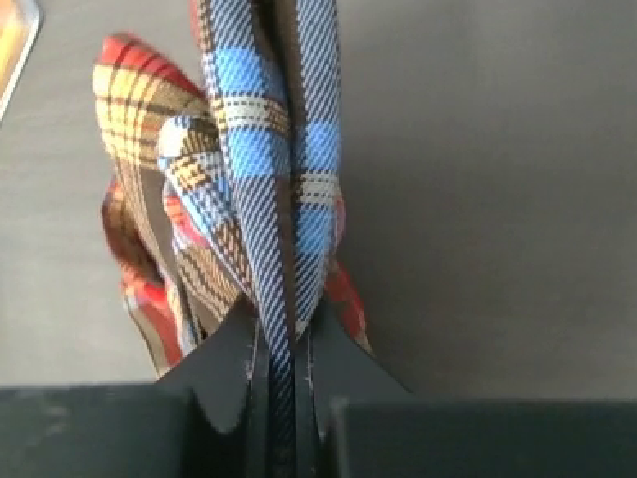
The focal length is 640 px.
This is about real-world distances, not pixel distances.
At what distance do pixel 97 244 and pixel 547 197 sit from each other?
11.95 inches

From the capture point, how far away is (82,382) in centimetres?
45.9

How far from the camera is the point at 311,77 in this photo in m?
0.100

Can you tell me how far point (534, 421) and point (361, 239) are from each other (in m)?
0.270

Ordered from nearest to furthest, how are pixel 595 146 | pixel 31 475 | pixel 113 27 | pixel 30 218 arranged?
pixel 31 475 < pixel 595 146 < pixel 113 27 < pixel 30 218

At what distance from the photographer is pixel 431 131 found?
0.909 ft

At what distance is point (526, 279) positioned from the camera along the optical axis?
0.841 ft

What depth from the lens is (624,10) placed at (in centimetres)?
22.6

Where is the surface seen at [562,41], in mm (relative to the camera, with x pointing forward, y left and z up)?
(241, -92, 74)

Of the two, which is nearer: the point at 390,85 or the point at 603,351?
the point at 603,351

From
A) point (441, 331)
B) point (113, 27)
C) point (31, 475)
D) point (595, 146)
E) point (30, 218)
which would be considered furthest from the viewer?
point (30, 218)

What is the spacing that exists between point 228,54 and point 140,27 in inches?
12.66

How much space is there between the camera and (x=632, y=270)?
232mm

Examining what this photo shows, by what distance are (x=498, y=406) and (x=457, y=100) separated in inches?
9.76

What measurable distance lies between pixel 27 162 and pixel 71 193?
0.211 ft

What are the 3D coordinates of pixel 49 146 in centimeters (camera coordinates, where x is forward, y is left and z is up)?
(46.2, 19.7, 6.8)

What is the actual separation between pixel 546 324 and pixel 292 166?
0.182 m

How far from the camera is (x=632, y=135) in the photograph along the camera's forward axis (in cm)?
22.8

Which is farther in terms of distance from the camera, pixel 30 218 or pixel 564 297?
pixel 30 218

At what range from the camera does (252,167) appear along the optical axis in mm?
101

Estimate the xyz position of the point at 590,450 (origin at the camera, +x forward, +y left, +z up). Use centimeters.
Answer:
(3.3, -1.4, -1.1)

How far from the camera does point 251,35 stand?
10.1cm

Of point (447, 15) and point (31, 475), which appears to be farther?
point (447, 15)
